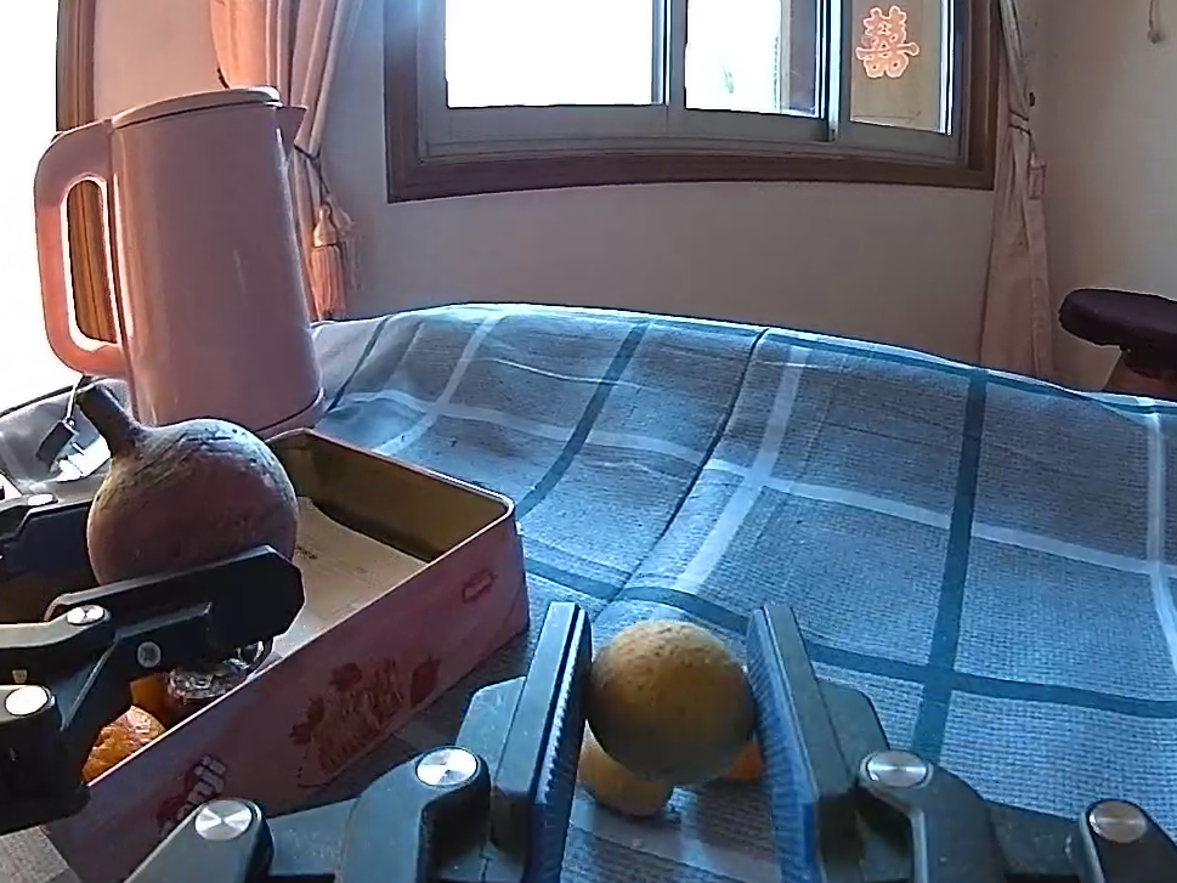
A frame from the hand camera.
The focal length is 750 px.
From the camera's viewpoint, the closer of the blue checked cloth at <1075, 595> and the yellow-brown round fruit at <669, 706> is the yellow-brown round fruit.
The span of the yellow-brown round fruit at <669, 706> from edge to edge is 25 mm.
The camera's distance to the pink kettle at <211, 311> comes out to 393 mm.
